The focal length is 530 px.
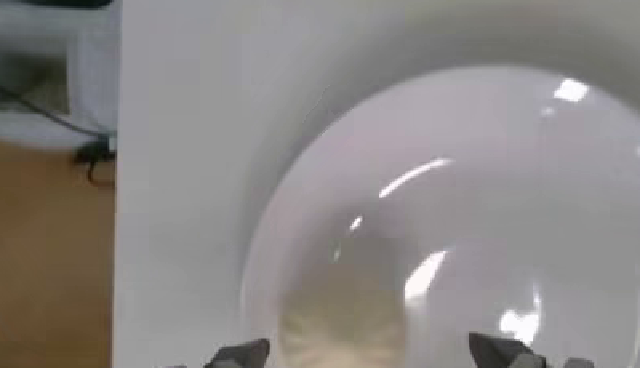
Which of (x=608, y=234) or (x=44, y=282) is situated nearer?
(x=608, y=234)

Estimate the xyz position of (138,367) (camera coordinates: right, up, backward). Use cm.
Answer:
(-12.5, -12.7, -36.2)

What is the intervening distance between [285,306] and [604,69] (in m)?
0.265

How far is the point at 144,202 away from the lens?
1.201ft

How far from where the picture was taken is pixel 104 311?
114.9 centimetres

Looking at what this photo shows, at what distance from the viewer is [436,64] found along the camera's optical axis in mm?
356

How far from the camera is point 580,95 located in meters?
0.322

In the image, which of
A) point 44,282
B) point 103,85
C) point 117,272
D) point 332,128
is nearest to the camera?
point 332,128

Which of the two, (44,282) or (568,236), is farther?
(44,282)

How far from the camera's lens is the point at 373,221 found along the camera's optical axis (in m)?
0.347

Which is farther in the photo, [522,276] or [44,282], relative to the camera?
[44,282]

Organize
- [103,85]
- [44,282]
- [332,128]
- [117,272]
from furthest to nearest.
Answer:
[44,282]
[103,85]
[117,272]
[332,128]

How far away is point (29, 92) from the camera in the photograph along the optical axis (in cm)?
103.4

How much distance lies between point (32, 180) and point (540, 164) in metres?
1.113

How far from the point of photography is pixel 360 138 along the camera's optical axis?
0.336 metres

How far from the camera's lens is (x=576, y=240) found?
0.338 metres

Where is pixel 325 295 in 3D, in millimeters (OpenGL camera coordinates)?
(4, -74, -346)

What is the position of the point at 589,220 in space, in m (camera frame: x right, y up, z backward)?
(0.179, -0.024, -0.337)

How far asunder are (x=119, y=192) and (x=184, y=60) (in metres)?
0.100

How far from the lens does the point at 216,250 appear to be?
0.362m

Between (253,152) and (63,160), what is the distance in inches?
36.85

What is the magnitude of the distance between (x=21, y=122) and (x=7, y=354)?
0.554 metres

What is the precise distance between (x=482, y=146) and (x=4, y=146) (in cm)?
112.7
